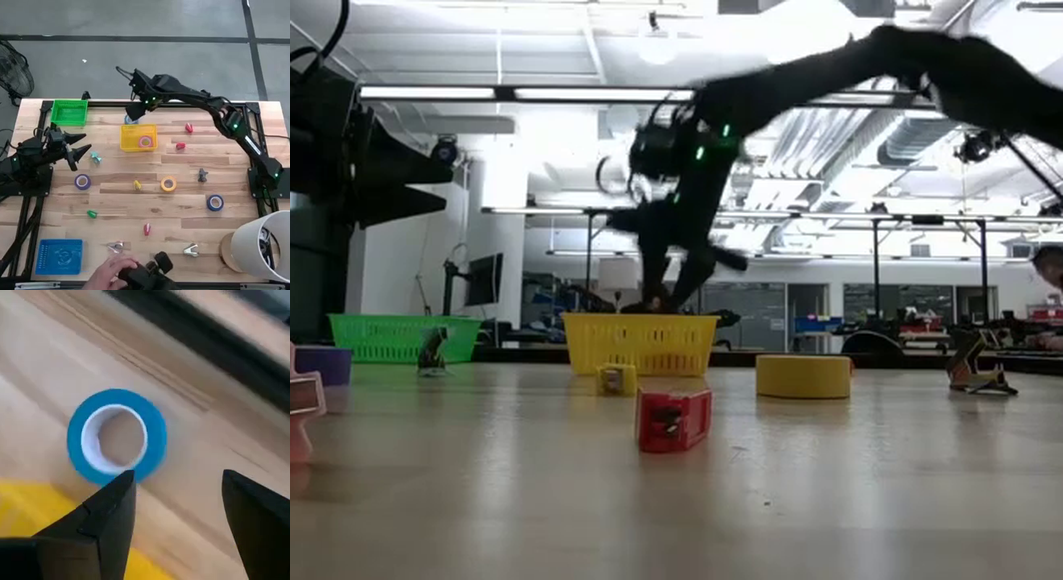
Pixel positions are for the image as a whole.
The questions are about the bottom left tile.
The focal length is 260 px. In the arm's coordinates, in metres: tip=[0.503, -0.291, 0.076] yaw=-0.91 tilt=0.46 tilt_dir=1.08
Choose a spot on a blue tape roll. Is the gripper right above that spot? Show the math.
Blue tape roll: pixel (117, 438)
Where the gripper would land: (193, 469)
Offset right in the picture ≈ -0.052 m
Offset up in the picture ≈ 0.021 m
Picture right, in the arm's axes = (cos(yaw), sin(yaw)) = (cos(-0.91), sin(-0.91)) = (0.614, -0.790)
Picture up, in the arm's axes = (-sin(yaw), cos(yaw)) = (0.790, 0.614)
Move = offset right · picture right + offset up · picture up = -0.052 · (0.614, -0.790) + 0.021 · (0.790, 0.614) = (-0.015, 0.054) m
New position = tip + move = (0.503, -0.291) + (-0.015, 0.054) = (0.488, -0.237) m
Distance to move = √((-0.015)² + 0.054²) = 0.056 m
Lined up (within 0.02 m)? 0.056 ≥ 0.02, so no
